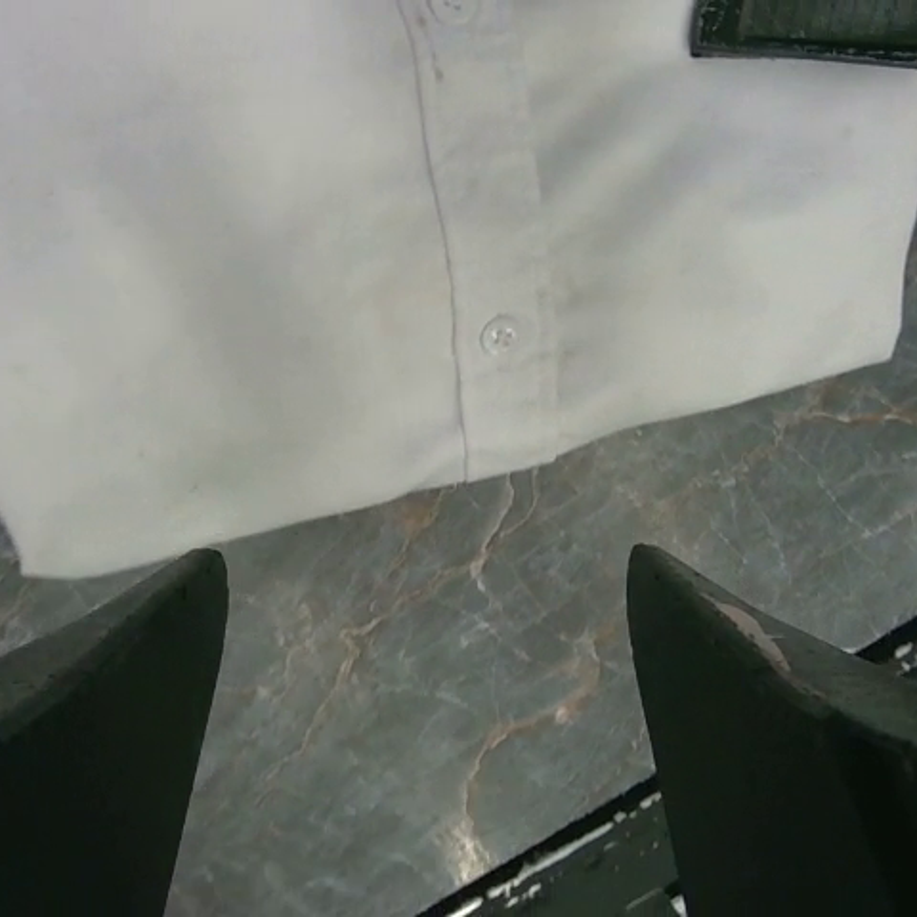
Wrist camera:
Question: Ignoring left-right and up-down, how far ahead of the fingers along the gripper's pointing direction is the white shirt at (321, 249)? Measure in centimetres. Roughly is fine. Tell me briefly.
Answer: Approx. 9 centimeters.

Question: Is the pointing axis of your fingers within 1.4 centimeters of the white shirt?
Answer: no

